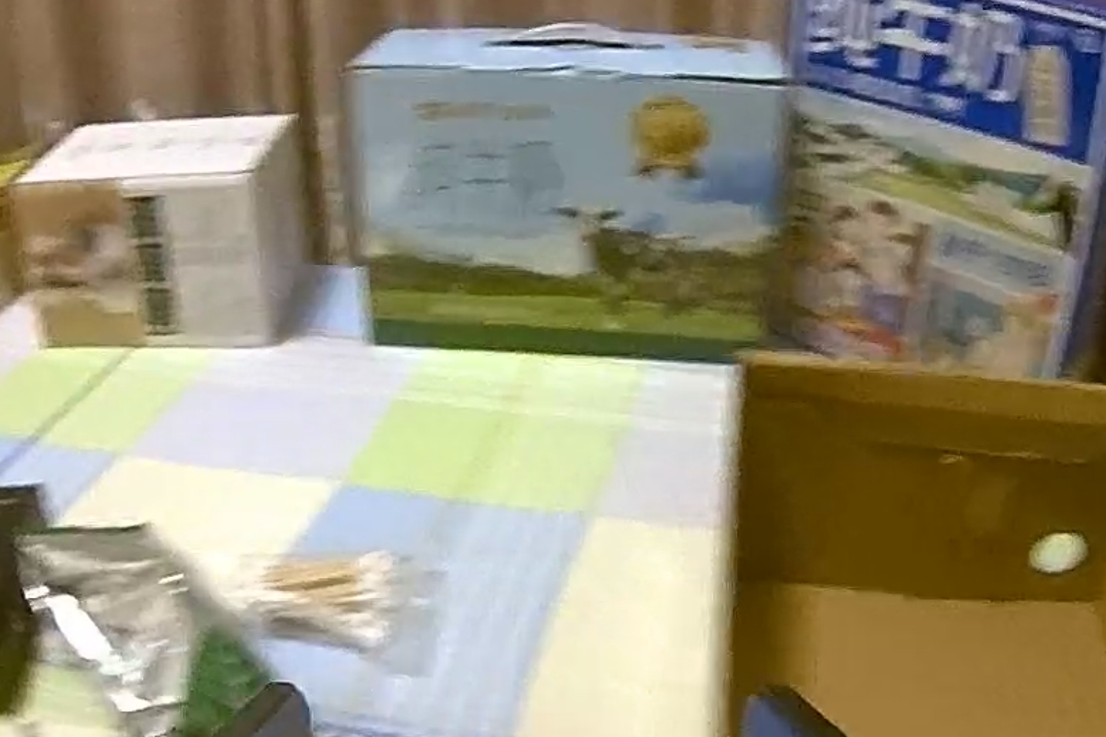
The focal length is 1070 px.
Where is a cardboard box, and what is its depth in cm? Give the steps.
Pixel: (565, 190)
Opposite edges: (353, 179), (781, 199)
Size in pixels = √((781 - 353)² + (199 - 179)²) = 428 px
Real size ≈ 27.0 cm
Distance = focal length · real size / size in pixels = 1070 · 27.0 / 428 = 67.5 cm
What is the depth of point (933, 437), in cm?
45.7
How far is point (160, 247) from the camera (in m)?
0.678
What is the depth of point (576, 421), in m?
0.646
